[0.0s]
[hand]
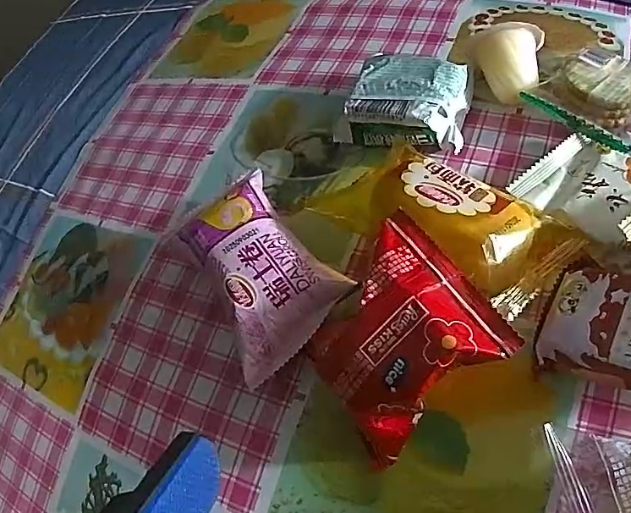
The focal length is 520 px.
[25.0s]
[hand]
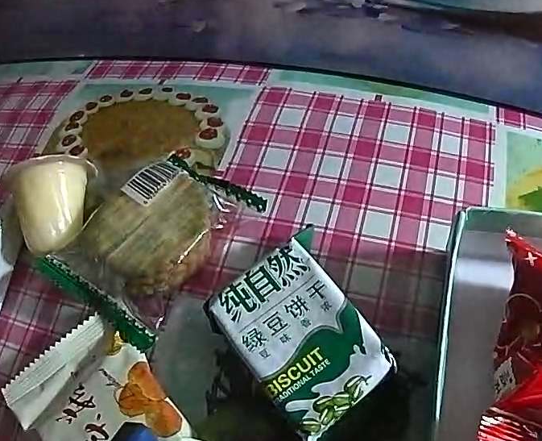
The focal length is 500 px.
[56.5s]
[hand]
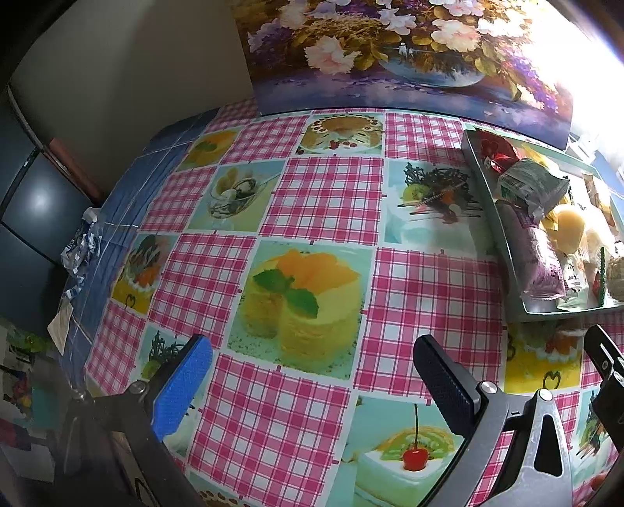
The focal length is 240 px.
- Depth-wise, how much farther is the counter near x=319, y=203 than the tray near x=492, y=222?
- 7.1 cm
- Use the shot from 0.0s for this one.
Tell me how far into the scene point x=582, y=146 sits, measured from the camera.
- 23.8 cm
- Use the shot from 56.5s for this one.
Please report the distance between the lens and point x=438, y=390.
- 7.7 cm
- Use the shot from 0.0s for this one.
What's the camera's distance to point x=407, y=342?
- 17.7 cm
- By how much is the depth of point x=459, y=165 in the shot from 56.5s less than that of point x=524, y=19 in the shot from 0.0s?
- 8.3 cm
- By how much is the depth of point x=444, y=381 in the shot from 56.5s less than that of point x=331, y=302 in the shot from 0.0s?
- 14.9 cm
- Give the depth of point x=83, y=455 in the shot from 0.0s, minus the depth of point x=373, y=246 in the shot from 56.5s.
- 4.1 cm
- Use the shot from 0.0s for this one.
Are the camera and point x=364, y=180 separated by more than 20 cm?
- yes
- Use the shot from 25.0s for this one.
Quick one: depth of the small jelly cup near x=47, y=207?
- 20.3 cm
